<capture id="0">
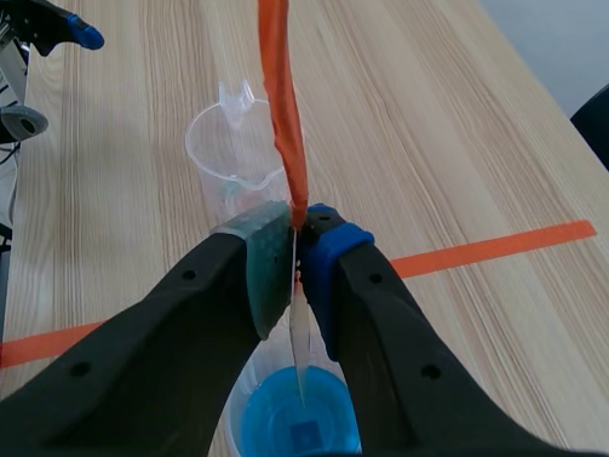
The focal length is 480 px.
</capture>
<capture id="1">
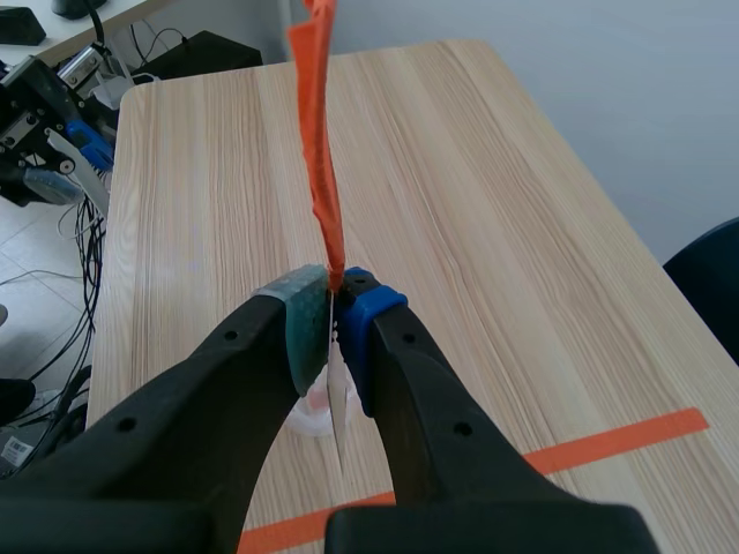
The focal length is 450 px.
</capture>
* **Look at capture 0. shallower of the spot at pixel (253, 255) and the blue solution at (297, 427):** The spot at pixel (253, 255)
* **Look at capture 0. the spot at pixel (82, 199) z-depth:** 18.4 inches
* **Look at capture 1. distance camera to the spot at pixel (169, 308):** 18.8 inches
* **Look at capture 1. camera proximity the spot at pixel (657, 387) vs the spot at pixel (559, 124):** The spot at pixel (657, 387)
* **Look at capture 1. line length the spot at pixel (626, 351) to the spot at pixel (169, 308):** 18.4 inches
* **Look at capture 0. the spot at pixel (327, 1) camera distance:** 25.9 inches
